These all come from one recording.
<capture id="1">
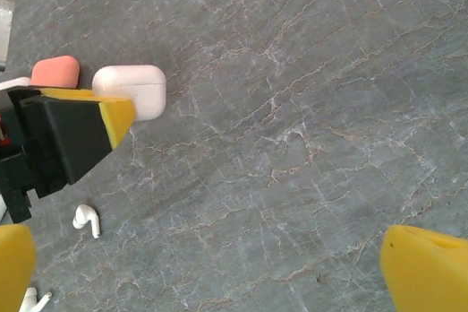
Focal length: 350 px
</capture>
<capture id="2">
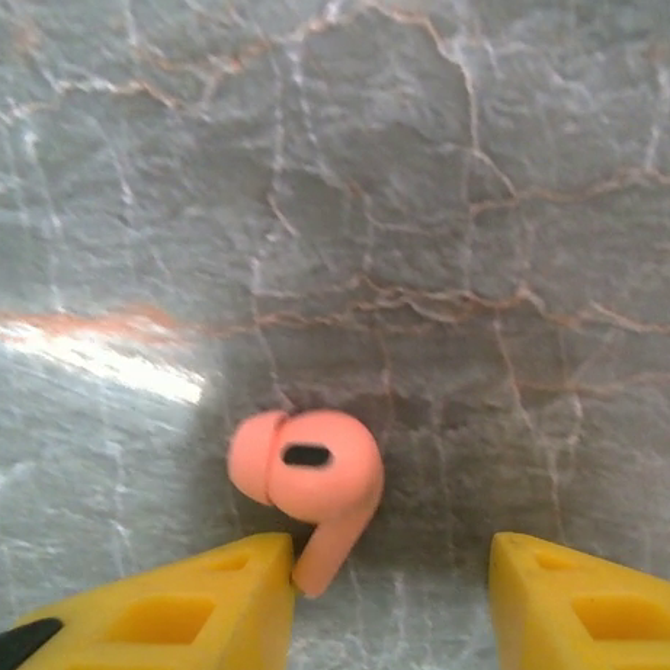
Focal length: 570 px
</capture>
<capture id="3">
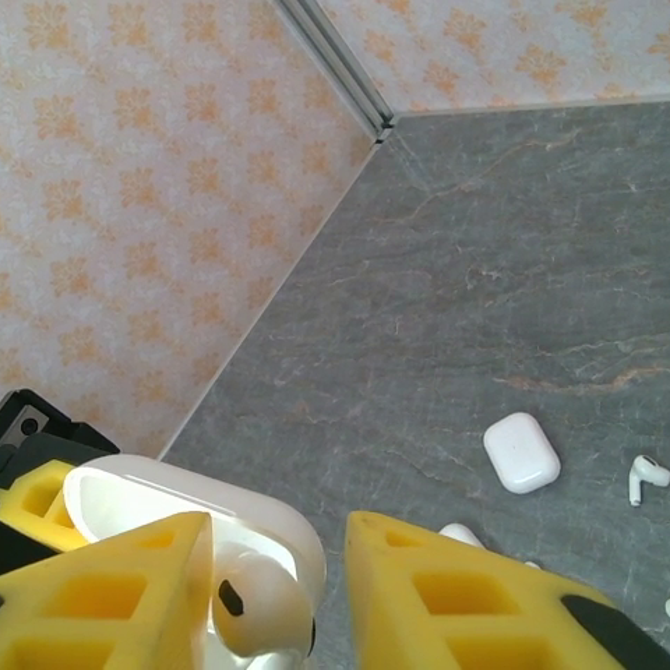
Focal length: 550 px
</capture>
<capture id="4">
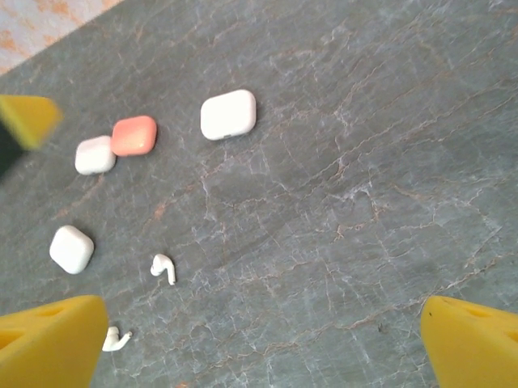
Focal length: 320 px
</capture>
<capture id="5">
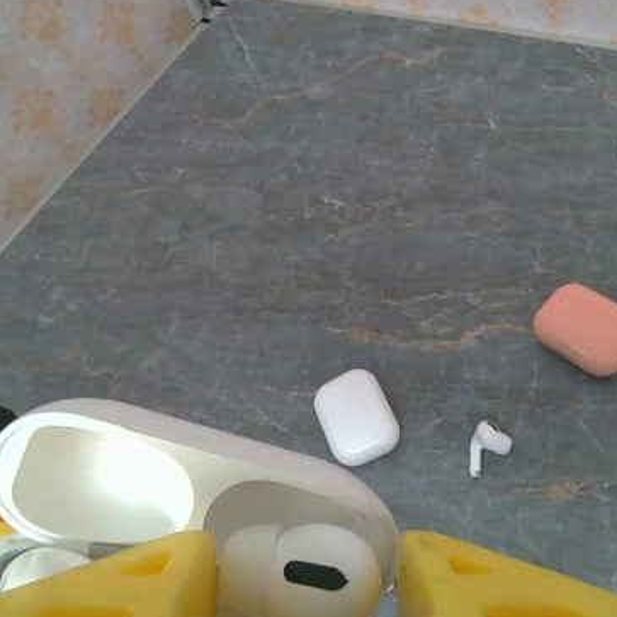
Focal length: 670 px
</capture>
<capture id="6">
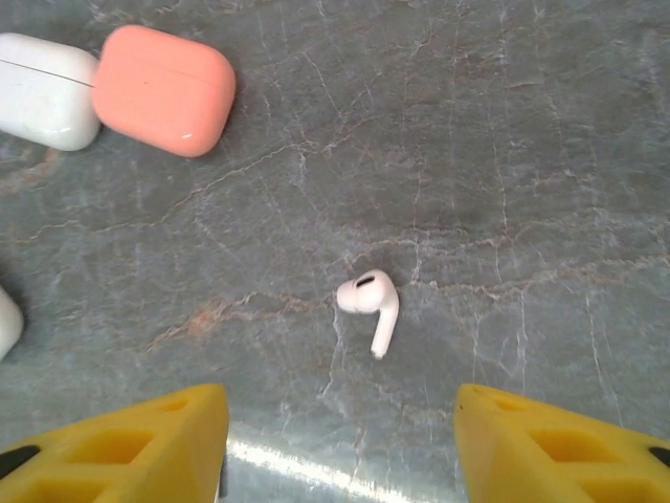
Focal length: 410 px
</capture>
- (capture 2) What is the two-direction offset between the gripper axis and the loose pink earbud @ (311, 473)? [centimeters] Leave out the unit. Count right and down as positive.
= -1.1, -2.3
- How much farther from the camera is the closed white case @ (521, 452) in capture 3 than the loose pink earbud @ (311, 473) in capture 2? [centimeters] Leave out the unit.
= 32.9
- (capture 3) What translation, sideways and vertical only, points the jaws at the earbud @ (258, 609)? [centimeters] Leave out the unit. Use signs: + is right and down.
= -0.3, +0.8
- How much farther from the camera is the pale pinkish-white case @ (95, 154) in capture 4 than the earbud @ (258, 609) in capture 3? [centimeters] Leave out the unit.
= 28.9
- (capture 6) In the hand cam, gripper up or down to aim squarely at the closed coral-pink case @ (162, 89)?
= up
